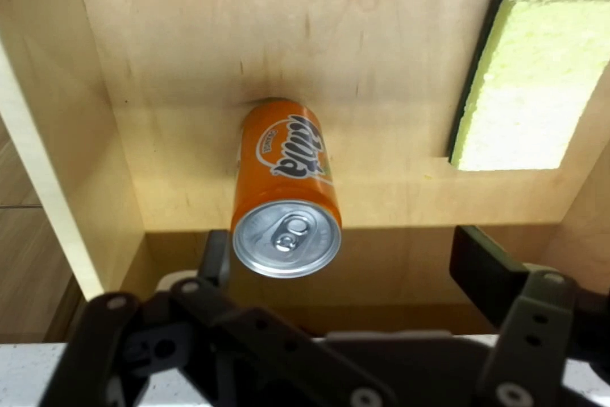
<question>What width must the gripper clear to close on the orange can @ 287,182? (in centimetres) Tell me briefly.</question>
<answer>5.1 cm or so.</answer>
